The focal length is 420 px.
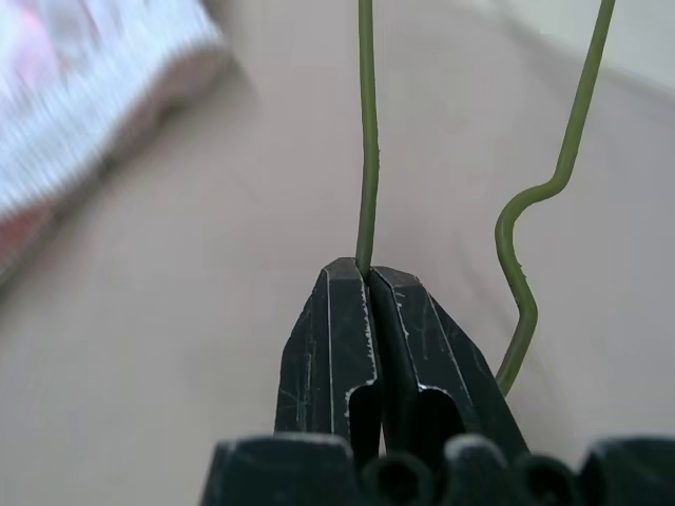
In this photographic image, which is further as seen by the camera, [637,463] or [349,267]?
[349,267]

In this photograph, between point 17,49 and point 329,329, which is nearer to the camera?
point 329,329

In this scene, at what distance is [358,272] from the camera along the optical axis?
83 mm

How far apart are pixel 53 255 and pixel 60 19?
100 mm

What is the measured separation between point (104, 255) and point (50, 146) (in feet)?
0.15

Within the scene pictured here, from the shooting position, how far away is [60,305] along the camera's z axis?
0.460ft

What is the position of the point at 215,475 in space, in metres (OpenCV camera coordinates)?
(-0.013, 0.025, 0.045)

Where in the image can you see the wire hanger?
(368, 137)

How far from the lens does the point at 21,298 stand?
139mm

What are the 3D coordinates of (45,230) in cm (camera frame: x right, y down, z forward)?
(-10.0, -0.7, 14.3)

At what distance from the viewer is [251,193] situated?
0.527 ft

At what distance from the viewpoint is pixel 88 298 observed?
14.2 cm

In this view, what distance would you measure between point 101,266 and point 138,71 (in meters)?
0.08

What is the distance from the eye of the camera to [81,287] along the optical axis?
0.14 metres

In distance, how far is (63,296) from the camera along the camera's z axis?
0.463ft

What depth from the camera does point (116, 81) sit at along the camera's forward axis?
159 mm

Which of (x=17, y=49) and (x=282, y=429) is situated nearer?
(x=282, y=429)

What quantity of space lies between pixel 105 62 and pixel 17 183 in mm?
58
